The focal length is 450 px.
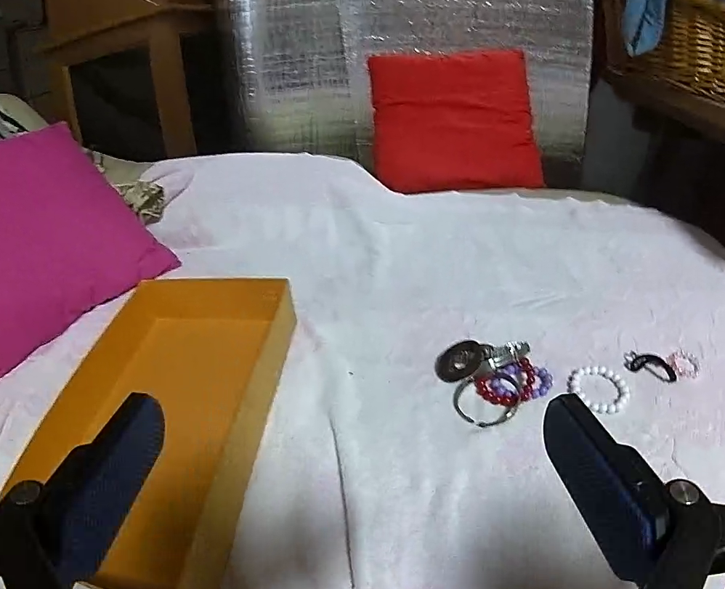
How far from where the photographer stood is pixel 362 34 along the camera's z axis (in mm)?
999

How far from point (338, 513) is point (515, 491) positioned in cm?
14.2

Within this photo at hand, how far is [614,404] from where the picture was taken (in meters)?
0.38

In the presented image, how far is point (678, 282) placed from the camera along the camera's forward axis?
544 millimetres

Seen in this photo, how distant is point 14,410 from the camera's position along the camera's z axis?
0.40 metres

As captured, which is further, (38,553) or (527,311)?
(527,311)

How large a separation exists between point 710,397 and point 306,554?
43.0 centimetres

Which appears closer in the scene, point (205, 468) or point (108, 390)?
point (205, 468)

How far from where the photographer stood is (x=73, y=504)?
0.208ft

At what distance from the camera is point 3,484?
0.32m

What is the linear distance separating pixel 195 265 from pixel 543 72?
38.45 inches

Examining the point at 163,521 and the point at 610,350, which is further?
the point at 610,350

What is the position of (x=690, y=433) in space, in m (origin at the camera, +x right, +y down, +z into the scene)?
(0.321, 0.141, 0.335)

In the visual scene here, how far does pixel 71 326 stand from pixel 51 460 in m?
0.28

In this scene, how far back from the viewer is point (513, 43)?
971mm

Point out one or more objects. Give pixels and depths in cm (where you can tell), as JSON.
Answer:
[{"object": "open orange box", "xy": [178, 425], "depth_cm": 39.2}, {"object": "magenta cushion", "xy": [25, 236], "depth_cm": 49.2}, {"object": "pale pink cloth", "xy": [425, 497], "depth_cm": 32.9}, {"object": "silver foil panel", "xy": [410, 11], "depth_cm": 95.3}, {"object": "red cushion", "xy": [454, 120], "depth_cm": 96.3}, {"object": "black hair tie", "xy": [654, 367]}]

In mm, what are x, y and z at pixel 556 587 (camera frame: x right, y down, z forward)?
(140, 213, 249)

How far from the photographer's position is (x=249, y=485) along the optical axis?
1.125ft
